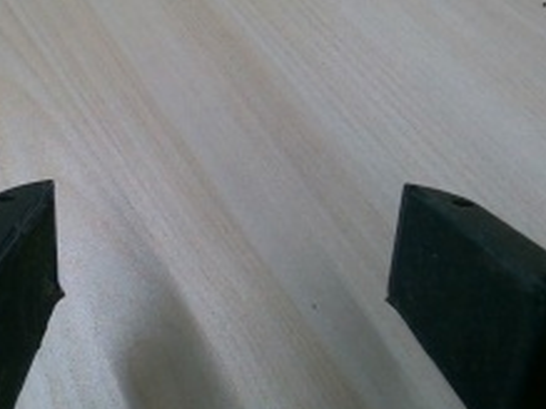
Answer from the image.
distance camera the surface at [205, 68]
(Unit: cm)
Approx. 14.9 centimeters
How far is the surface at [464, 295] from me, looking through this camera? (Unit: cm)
Approx. 7.9 centimeters
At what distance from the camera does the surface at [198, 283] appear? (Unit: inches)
Approx. 4.9 inches
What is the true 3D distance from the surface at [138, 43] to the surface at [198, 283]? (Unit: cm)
Approx. 7.5 centimeters
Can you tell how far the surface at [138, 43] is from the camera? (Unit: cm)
Approx. 15.4 centimeters
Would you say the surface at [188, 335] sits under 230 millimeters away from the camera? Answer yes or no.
Yes
